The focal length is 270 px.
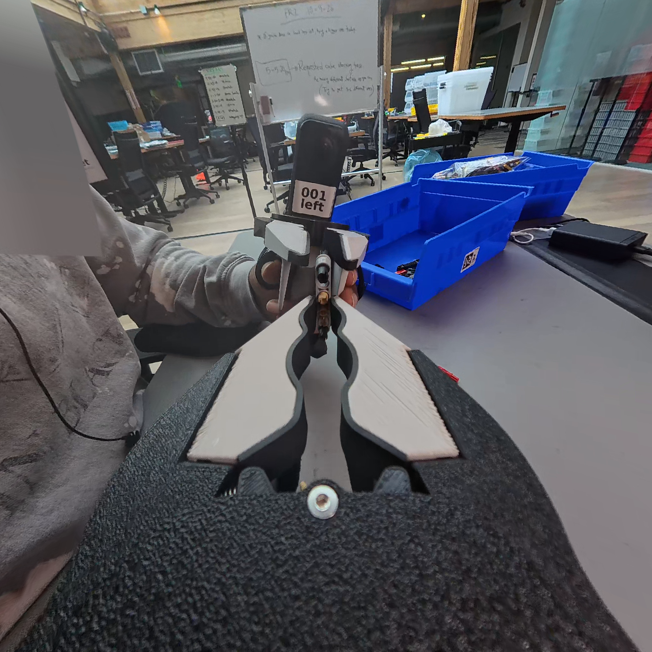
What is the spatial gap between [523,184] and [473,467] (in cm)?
68.2

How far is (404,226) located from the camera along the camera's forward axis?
0.583m

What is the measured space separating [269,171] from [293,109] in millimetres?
462

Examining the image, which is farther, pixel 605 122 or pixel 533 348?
pixel 605 122

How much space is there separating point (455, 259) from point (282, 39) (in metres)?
2.346

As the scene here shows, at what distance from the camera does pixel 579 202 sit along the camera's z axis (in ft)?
8.706

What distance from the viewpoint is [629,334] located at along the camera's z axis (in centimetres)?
30.1

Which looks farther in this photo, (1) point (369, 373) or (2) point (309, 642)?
(1) point (369, 373)

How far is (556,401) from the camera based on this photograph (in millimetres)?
246

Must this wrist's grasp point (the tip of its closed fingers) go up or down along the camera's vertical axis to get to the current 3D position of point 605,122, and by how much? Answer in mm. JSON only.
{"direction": "up", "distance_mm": 2819}

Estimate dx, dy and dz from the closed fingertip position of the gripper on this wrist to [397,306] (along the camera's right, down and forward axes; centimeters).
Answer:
(10.2, -1.4, 24.0)

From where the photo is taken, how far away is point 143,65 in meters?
4.978

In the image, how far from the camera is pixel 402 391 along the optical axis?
8.0 centimetres

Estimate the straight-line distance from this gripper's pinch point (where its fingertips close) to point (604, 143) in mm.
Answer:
5989

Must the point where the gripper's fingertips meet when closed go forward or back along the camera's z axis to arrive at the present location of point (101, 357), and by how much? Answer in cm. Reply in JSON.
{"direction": "forward", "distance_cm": 11.1}

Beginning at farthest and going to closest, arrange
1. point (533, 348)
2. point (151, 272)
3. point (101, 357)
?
point (151, 272) → point (533, 348) → point (101, 357)

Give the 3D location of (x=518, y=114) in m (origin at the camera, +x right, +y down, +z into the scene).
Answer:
(1.784, -1.954, 2.532)

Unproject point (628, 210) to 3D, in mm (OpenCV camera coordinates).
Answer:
(2598, -994, 2353)

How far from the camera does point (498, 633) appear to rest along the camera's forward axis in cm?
3.8

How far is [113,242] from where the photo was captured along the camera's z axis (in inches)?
12.24

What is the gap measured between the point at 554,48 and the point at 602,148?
71.72 inches

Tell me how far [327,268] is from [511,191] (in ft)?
1.574

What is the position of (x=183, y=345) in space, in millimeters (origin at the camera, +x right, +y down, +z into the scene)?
(-183, 25, 351)

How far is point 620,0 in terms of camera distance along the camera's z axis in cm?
334.8

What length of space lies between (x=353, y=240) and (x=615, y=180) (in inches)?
182.53

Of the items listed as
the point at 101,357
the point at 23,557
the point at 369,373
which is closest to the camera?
the point at 369,373

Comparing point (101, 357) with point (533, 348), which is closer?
point (101, 357)
